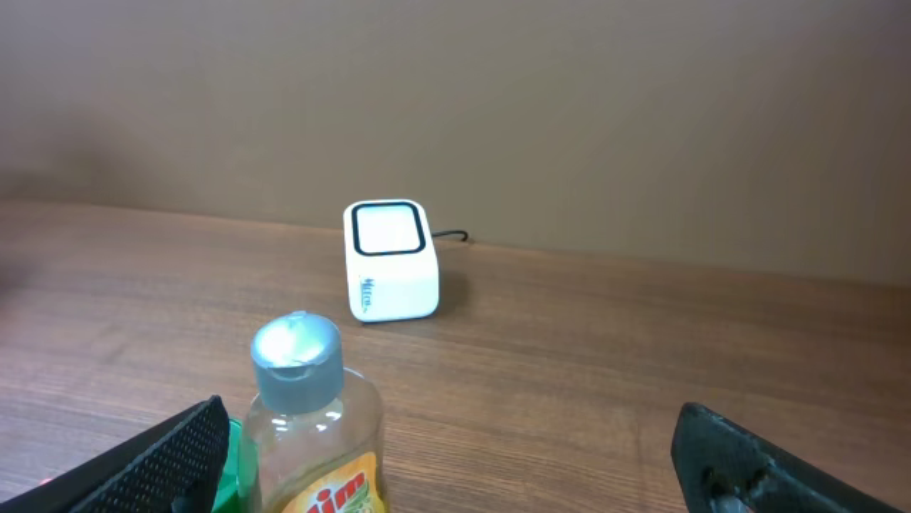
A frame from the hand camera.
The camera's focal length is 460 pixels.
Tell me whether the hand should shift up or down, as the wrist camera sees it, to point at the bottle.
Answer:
down
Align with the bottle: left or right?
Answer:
left
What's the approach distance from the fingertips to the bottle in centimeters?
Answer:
5.4
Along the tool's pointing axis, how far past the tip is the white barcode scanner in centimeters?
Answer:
35.0
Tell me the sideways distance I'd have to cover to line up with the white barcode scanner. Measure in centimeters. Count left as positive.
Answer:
6.3
